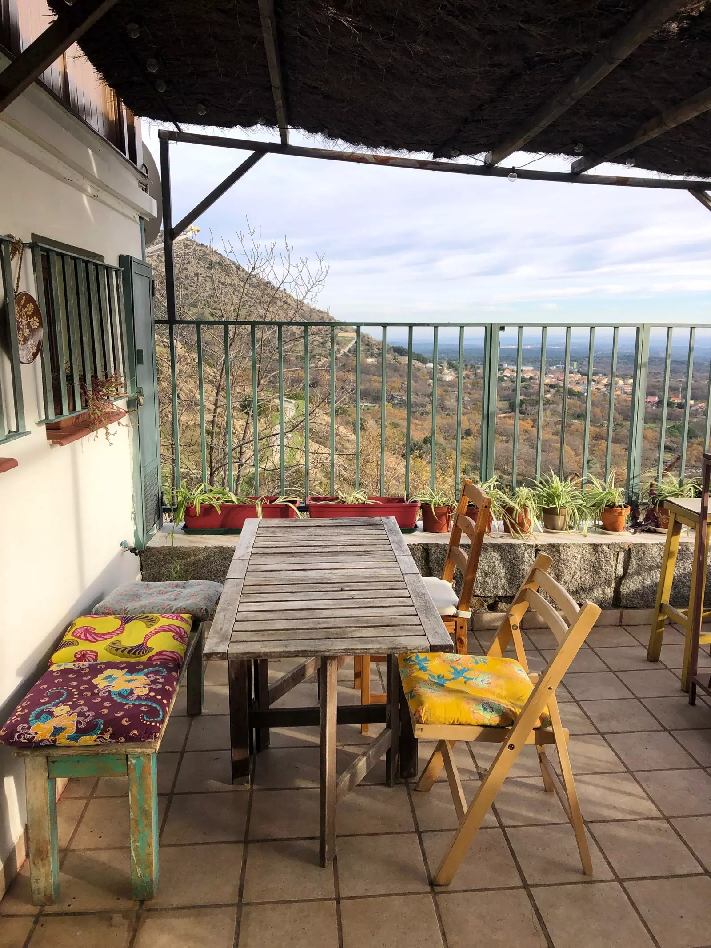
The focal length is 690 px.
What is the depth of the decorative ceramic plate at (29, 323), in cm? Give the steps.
Opposite edges: (24, 291), (31, 363)
True size ≈ 25.9 cm
Apparent size = √((31 − 24)² + (363 − 291)²) = 72 px
Distance = focal length × true size / apparent size = 690 × 25.9 / 72 = 248.2 cm
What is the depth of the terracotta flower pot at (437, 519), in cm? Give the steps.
Opposite edges: (420, 509), (454, 509)
True size ≈ 21.6 cm
Apparent size = 454 − 420 = 34 px
Distance = focal length × true size / apparent size = 690 × 21.6 / 34 = 438.4 cm
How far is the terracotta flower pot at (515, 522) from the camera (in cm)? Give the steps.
Opposite edges: (515, 507), (515, 536)
True size ≈ 18.2 cm
Apparent size = 536 − 507 = 29 px
Distance = focal length × true size / apparent size = 690 × 18.2 / 29 = 433.0 cm
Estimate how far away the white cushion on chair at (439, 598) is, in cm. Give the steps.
Opposite edges: (433, 576), (452, 615)
True size ≈ 20.2 cm
Apparent size = √((452 − 433)² + (615 − 576)²) = 43 px
Distance = focal length × true size / apparent size = 690 × 20.2 / 43 = 324.1 cm
